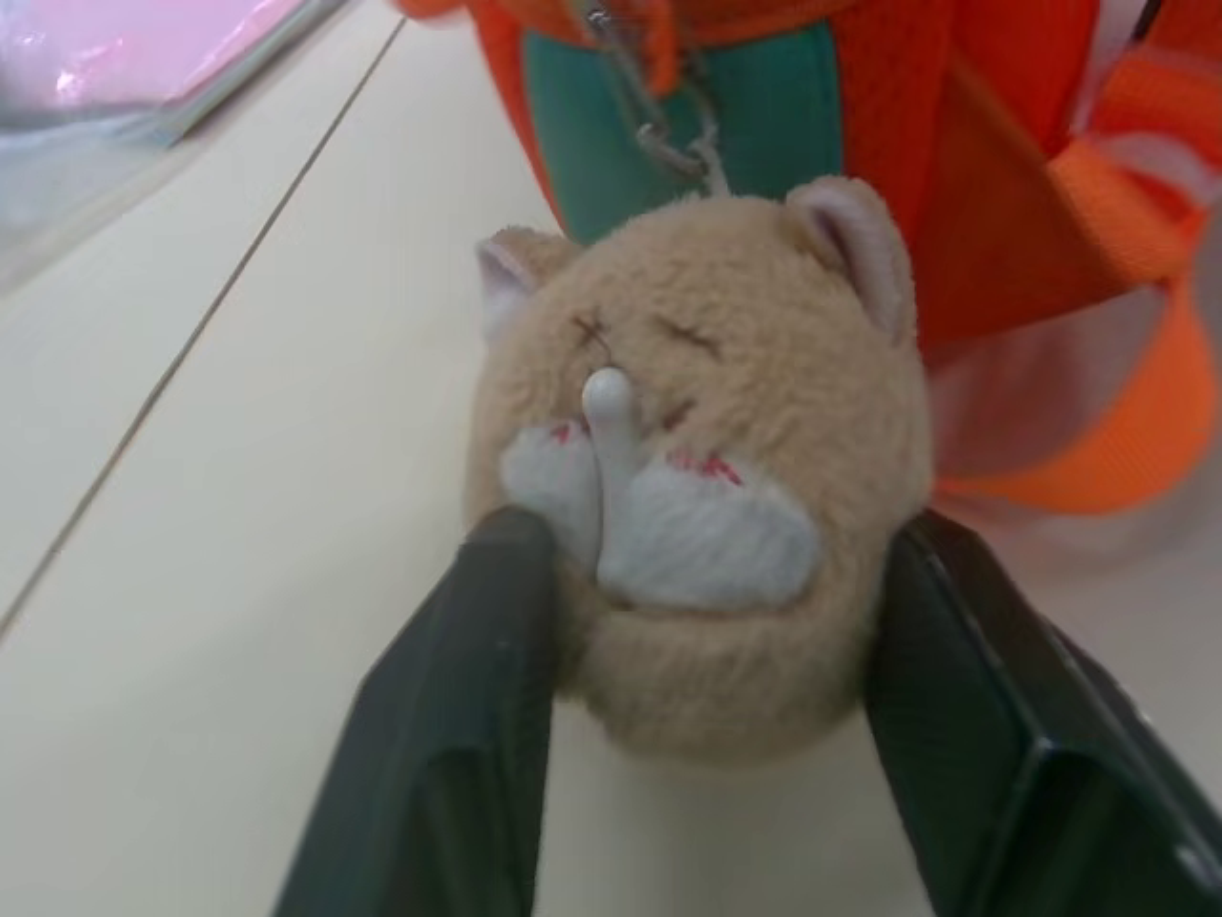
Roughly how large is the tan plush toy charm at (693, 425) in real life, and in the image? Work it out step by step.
True size ≈ 6.5 cm
Endpoints: (666, 208), (736, 763)
Size in pixels = √((736 - 666)² + (763 - 208)²) = 559 px
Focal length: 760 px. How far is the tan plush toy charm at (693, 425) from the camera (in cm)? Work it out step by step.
Depth = focal length · true size / size in pixels = 760 · 6.5 / 559 = 8.8 cm
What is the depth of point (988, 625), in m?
0.065
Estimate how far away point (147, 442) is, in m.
0.207
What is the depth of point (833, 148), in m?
0.102
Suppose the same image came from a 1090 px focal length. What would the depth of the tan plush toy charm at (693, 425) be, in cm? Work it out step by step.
Depth = focal length · true size / size in pixels = 1090 · 6.5 / 559 = 12.7 cm
